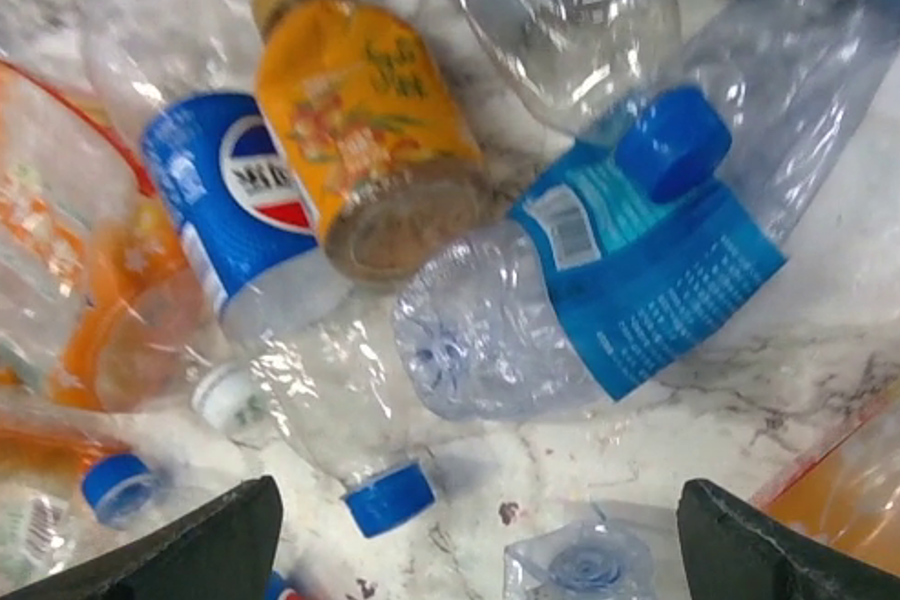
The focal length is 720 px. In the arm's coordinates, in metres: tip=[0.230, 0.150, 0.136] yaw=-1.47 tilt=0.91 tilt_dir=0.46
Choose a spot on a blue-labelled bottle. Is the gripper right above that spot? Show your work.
Blue-labelled bottle: at (647, 236)
Going straight down, the gripper lands at: (629, 445)
Offset right in the picture ≈ 0.014 m
Offset up in the picture ≈ 0.069 m
Picture right, in the arm's axes = (cos(yaw), sin(yaw)) = (cos(-1.47), sin(-1.47)) = (0.101, -0.995)
Picture up, in the arm's axes = (-sin(yaw), cos(yaw)) = (0.995, 0.101)
Move = offset right · picture right + offset up · picture up = 0.014 · (0.101, -0.995) + 0.069 · (0.995, 0.101) = (0.070, -0.007) m
Goal = tip + move = (0.230, 0.150) + (0.070, -0.007) = (0.300, 0.143) m
Length of the move = √(0.070² + (-0.007)²) = 0.070 m
Lined up (within 0.02 m)? 0.070 ≥ 0.02, so no
